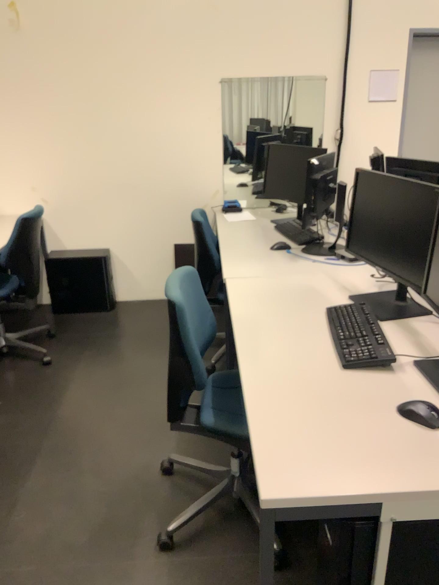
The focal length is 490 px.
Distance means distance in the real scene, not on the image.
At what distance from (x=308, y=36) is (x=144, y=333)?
240cm

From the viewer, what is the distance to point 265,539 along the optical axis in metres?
1.09

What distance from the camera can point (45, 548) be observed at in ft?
5.87

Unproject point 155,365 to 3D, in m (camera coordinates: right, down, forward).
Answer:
(-0.39, 0.49, 3.04)

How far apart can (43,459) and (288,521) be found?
116 centimetres

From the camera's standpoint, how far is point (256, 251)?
273 cm

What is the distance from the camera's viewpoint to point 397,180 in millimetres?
1771

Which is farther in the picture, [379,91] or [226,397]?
[379,91]

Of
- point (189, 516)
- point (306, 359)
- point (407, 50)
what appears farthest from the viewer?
point (407, 50)

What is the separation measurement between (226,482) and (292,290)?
85cm

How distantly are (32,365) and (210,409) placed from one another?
1.71 m

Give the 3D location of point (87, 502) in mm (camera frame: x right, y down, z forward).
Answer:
(-532, 877, 1986)

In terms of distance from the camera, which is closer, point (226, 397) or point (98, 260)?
point (226, 397)

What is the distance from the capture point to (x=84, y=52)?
3.42 m

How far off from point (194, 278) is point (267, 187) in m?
1.83

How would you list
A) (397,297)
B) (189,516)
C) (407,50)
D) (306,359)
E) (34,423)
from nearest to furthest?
(306,359) → (189,516) → (397,297) → (34,423) → (407,50)

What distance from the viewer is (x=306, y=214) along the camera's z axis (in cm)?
327

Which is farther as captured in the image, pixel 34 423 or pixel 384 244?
pixel 34 423

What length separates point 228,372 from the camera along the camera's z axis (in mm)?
2102

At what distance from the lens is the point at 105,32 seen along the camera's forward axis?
3.38 meters

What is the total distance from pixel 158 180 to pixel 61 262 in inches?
37.7

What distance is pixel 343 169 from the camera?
3.83 metres

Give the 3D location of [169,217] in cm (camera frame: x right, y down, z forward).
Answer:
(-39, -54, 386)
